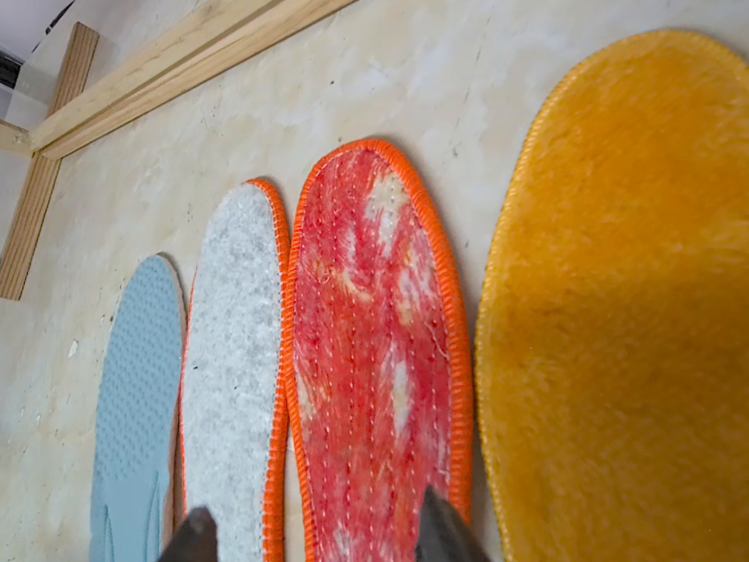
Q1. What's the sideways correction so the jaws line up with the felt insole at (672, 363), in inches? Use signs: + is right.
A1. +3.1

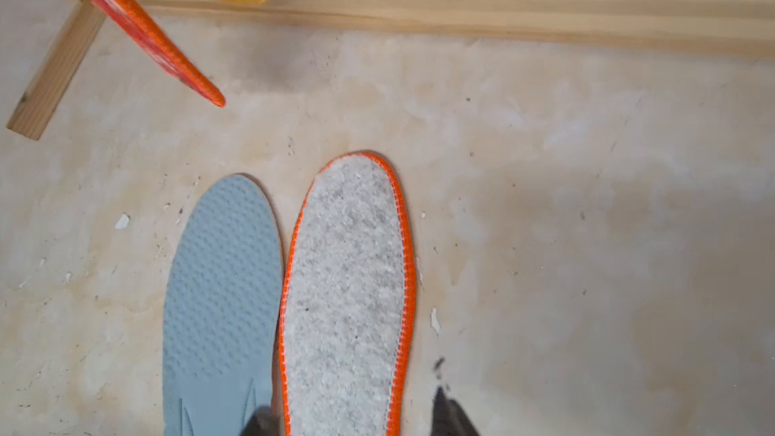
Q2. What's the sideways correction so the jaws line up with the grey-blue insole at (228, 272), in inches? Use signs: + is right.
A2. -3.1

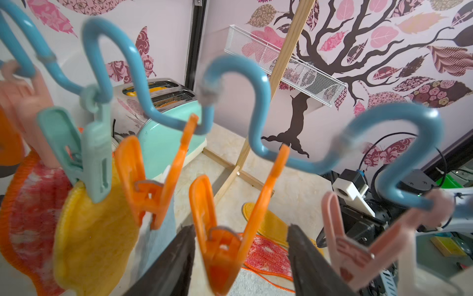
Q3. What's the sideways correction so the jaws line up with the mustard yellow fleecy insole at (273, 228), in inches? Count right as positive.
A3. +3.8

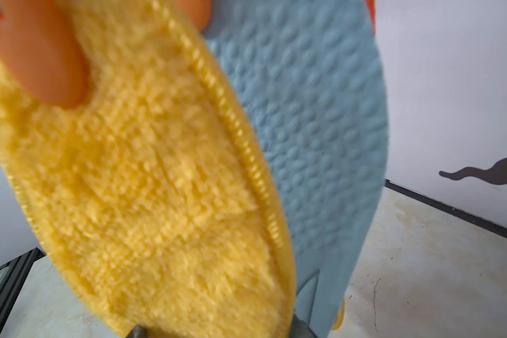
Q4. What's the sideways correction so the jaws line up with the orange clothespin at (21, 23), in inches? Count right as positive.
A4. -1.5

